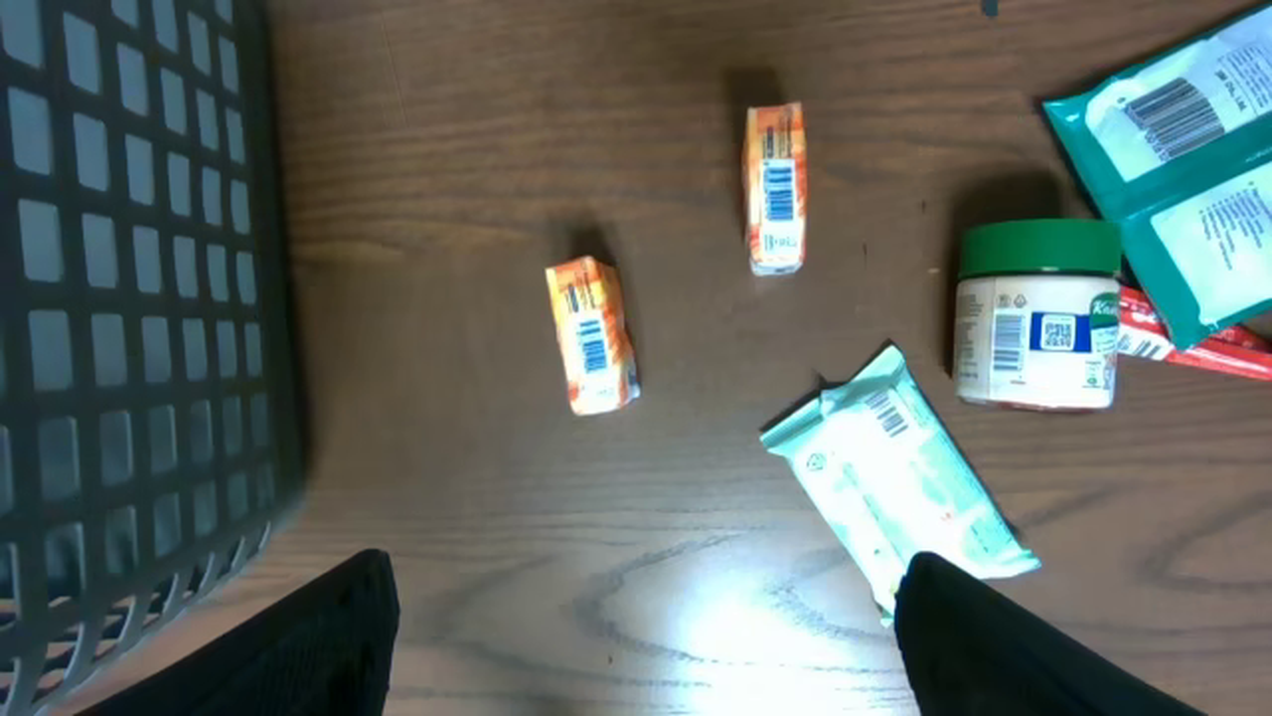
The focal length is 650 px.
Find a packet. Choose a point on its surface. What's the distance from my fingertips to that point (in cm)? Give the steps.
Where the fingertips would meet: pixel (633, 587), depth ~ 9.5 cm
Packet: pixel (863, 444), depth ~ 33.1 cm
Forward = object depth - fingertip depth = 33.1 - 9.5 = 23.6 cm
Right of the fingertips ~ 11.6 cm
Down from the fingertips ~ 1.0 cm
Distance = sqrt(forward**2 + right**2 + down**2) = sqrt(23.6**2 + 11.6**2 + 1.0**2) = 26.3 cm
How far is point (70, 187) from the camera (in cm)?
22.5
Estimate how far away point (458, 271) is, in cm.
37.0
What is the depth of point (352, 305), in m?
0.376
